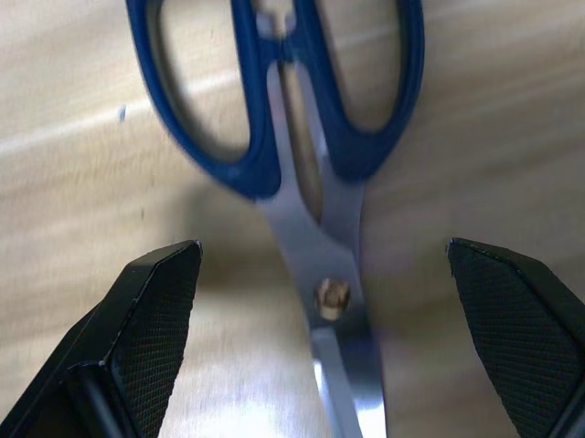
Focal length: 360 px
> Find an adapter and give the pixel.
not in the image
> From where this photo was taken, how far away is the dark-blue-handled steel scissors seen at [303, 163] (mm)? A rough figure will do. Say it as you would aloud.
one hundred twelve millimetres
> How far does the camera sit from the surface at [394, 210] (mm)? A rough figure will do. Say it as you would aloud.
one hundred ten millimetres
